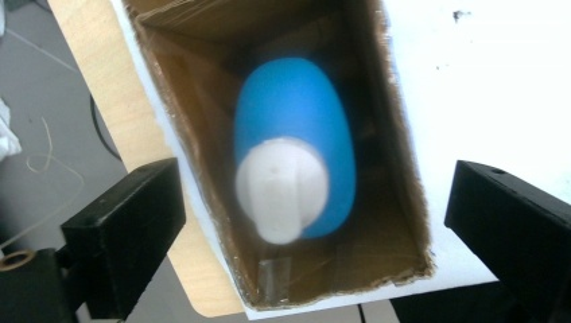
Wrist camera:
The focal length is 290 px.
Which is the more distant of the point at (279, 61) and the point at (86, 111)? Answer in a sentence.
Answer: Of the point at (279, 61) and the point at (86, 111), the one sitting further away is the point at (86, 111).
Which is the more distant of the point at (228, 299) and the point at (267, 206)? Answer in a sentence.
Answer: Of the point at (228, 299) and the point at (267, 206), the one sitting further away is the point at (228, 299).
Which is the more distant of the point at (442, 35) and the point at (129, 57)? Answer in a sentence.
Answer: Of the point at (442, 35) and the point at (129, 57), the one sitting further away is the point at (129, 57).
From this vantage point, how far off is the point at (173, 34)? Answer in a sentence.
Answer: The point at (173, 34) has a depth from the camera of 15.0cm.
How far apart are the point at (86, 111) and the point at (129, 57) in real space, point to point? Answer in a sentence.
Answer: Measured point to point, the point at (86, 111) and the point at (129, 57) are 97.0cm apart.
